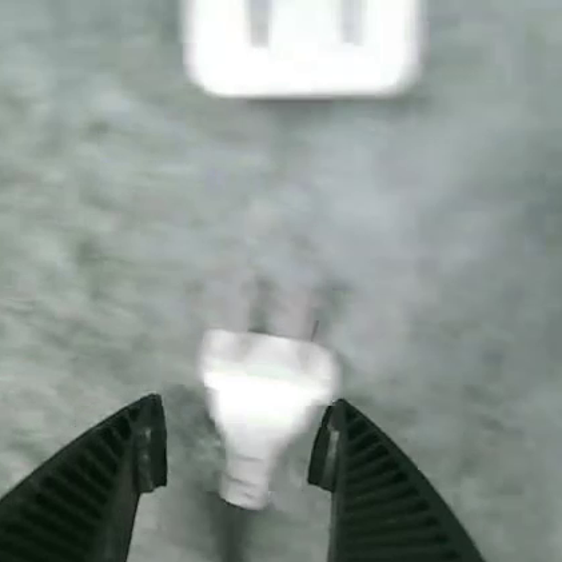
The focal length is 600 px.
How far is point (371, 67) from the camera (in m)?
0.08
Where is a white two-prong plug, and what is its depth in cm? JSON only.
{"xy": [264, 393], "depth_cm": 11.0}
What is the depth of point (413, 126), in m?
0.10
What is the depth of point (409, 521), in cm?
9.1
